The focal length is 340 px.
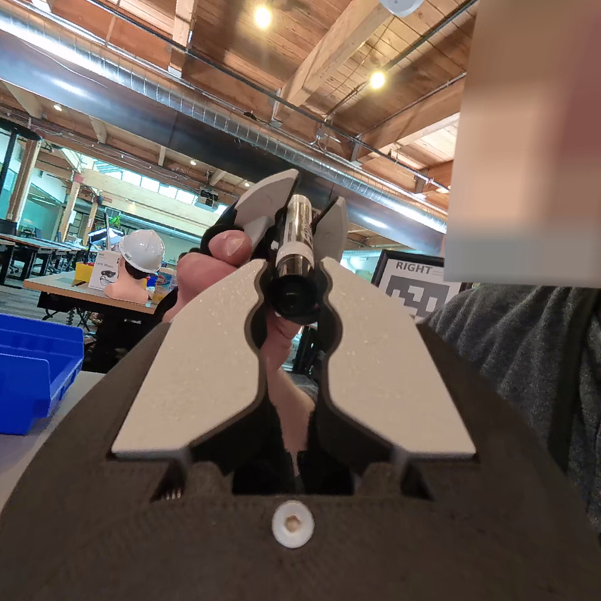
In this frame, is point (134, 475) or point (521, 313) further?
point (521, 313)

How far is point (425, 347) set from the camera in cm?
8.6

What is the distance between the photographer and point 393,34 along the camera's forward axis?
291.3 centimetres

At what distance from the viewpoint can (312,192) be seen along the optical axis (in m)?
4.66

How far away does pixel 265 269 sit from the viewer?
0.12 meters

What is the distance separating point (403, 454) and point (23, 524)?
0.208 ft

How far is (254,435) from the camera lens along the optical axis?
72mm

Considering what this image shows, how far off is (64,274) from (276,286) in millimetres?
2446

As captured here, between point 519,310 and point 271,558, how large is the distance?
1.128ft

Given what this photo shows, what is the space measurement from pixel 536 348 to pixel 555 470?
0.917 ft

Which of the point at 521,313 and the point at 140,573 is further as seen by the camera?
the point at 521,313

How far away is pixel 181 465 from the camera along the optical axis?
6.2 cm

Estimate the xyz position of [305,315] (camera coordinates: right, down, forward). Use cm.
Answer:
(0.2, 0.6, 12.6)

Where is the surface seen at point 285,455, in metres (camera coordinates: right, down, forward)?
(-0.014, 0.133, 0.292)

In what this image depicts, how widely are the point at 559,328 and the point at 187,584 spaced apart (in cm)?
33.6

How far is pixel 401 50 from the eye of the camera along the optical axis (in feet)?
10.11

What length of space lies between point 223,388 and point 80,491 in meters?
0.03

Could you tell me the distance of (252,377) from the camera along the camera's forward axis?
7.7cm

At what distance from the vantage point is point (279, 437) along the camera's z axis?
0.29 meters

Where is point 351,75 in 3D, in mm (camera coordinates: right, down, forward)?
(521, -2316, 3443)
